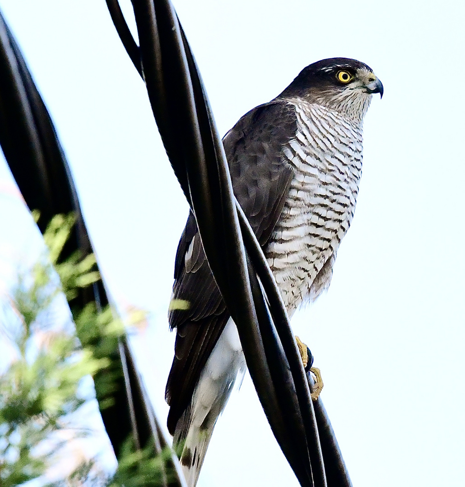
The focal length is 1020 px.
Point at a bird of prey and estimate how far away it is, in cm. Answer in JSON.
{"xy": [285, 224], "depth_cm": 69.6}
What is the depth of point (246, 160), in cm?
71.9
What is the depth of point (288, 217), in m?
0.70
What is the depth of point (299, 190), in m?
0.70
